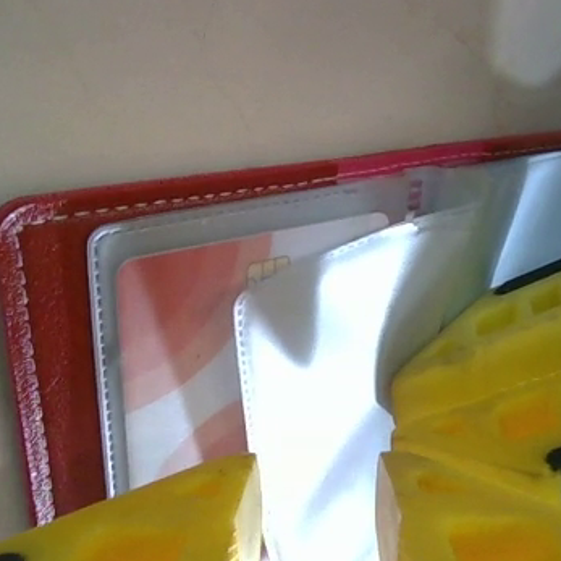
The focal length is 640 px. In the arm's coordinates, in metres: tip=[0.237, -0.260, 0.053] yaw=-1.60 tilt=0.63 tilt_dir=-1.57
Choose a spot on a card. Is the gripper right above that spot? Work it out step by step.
Card: at (175, 296)
Where the gripper would land: (218, 382)
Gap right in the picture ≈ -0.007 m
Gap up in the picture ≈ 0.020 m
Picture right, in the arm's axes = (cos(yaw), sin(yaw)) = (cos(-1.60), sin(-1.60)) = (-0.029, -1.000)
Picture up, in the arm's axes = (-sin(yaw), cos(yaw)) = (1.000, -0.029)
Move = gap right × picture right + gap up × picture up = -0.007 × (-0.029, -1.000) + 0.020 × (1.000, -0.029) = (0.020, 0.006) m
New position = tip + move = (0.237, -0.260) + (0.020, 0.006) = (0.257, -0.254) m
Distance to move = √(0.020² + 0.006²) = 0.021 m
Lined up (within 0.02 m)? 0.021 ≥ 0.02, so no
